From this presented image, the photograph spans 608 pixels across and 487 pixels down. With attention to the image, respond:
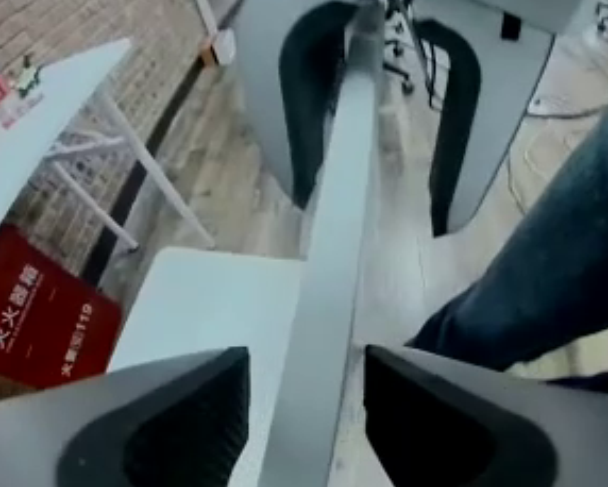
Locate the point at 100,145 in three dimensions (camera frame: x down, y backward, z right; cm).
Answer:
(-23.6, -71.8, -52.2)

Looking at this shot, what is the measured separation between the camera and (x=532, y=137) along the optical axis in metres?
1.16

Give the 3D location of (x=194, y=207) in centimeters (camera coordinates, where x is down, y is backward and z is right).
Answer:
(-14.0, -126.8, -44.6)

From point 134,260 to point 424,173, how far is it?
1161 millimetres

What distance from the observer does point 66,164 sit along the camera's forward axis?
39.20 inches

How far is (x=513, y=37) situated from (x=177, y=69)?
6.579ft

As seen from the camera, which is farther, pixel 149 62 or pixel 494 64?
pixel 149 62

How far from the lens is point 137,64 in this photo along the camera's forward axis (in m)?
1.30

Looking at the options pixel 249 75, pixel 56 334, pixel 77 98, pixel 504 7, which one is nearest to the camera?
pixel 504 7

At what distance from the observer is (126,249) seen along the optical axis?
3.977ft

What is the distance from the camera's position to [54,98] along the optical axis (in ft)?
1.42

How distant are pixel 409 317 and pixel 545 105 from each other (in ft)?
4.15

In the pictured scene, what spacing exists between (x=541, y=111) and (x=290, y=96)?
5.431 ft

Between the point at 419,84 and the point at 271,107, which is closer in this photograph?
the point at 271,107

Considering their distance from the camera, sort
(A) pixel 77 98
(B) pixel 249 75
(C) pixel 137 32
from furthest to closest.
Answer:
(C) pixel 137 32 > (A) pixel 77 98 > (B) pixel 249 75

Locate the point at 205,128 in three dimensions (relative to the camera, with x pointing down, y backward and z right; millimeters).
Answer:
(-580, -1540, -512)

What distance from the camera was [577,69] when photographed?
1.36m

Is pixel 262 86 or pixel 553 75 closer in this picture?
pixel 262 86

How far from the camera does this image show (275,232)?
1.14m

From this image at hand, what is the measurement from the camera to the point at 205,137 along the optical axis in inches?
58.98

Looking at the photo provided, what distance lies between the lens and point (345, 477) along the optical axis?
728 mm

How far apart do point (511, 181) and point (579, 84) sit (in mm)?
983

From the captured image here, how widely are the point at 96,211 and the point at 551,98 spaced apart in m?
2.07
